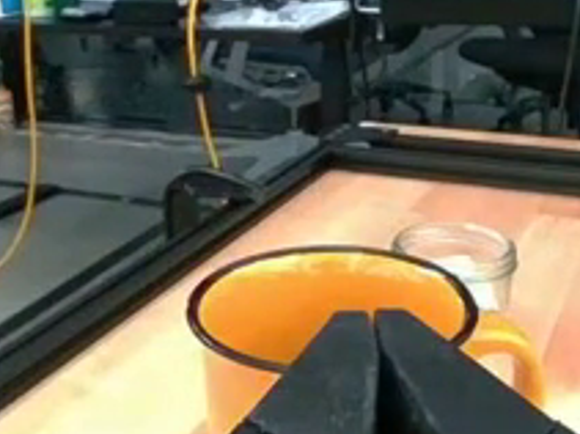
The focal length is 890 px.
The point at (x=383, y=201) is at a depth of 0.752 m.
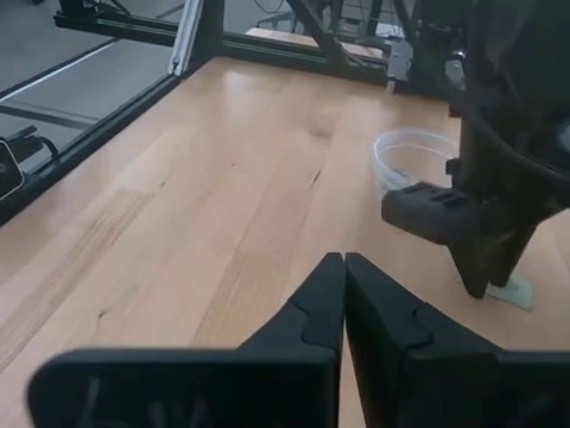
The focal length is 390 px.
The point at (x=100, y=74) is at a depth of 2.595 m.
